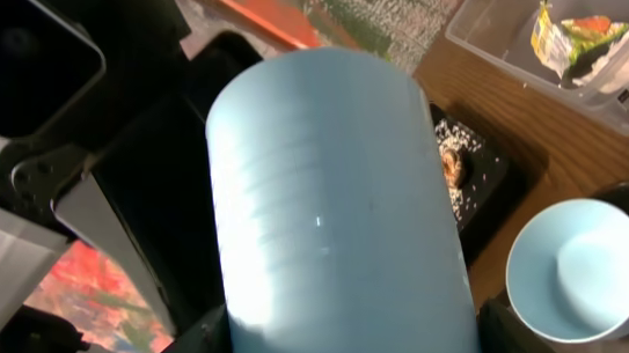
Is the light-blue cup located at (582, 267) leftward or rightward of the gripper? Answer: Right
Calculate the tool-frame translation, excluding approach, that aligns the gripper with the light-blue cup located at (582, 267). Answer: 7.7 in right; 5.0 in down
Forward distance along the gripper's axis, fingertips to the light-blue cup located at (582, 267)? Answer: 8.3 in
